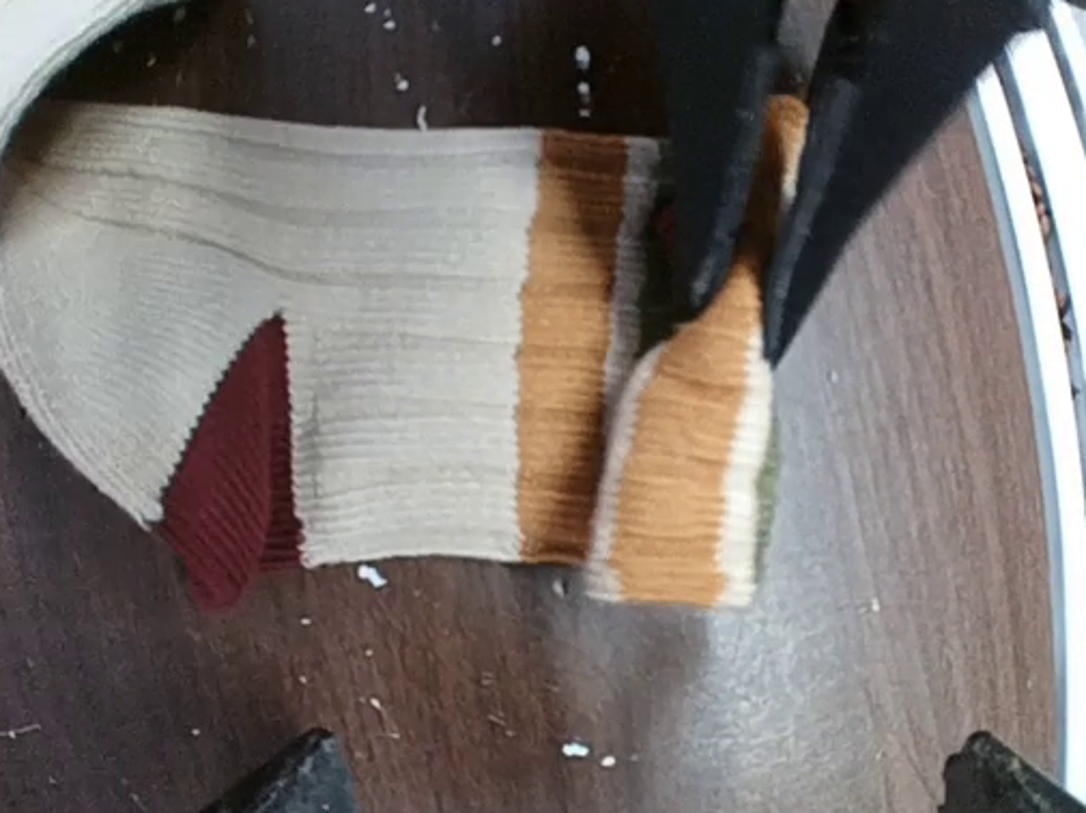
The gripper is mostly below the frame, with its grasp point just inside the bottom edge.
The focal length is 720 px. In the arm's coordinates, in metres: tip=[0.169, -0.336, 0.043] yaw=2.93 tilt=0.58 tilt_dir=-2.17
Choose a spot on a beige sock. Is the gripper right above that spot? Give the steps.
Beige sock: at (368, 388)
Where the gripper would land: (602, 707)
Gap right in the image: about -0.043 m
Gap up in the image: about 0.059 m
Image right, in the arm's axes = (cos(yaw), sin(yaw)) = (cos(2.93), sin(2.93)) = (-0.978, 0.210)
Image up, in the arm's axes = (-sin(yaw), cos(yaw)) = (-0.210, -0.978)
Move = gap right * image right + gap up * image up = -0.043 * (-0.978, 0.210) + 0.059 * (-0.210, -0.978) = (0.030, -0.067) m
Target = tip + move = (0.169, -0.336) + (0.030, -0.067) = (0.199, -0.403) m
Distance to move = sqrt(0.030^2 + (-0.067)^2) = 0.073 m
Lined up (within 0.02 m)? 0.073 >= 0.02, so no
